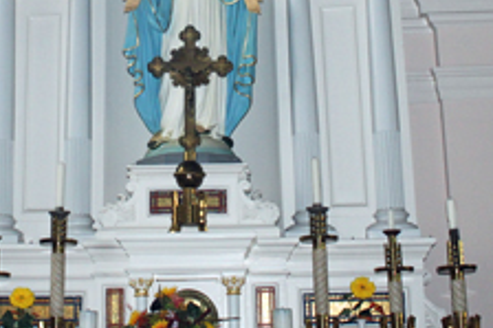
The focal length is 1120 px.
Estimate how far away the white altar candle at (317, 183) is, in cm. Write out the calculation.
Edge pixels: (315, 157), (317, 204)
Actual span ≈ 21.1 cm
Span in the image = sqrt((317 - 315)^2 + (204 - 157)^2) = 47 px
Distance = focal length * actual span / span in the image = 1120 * 21.1 / 47 = 502.8 cm
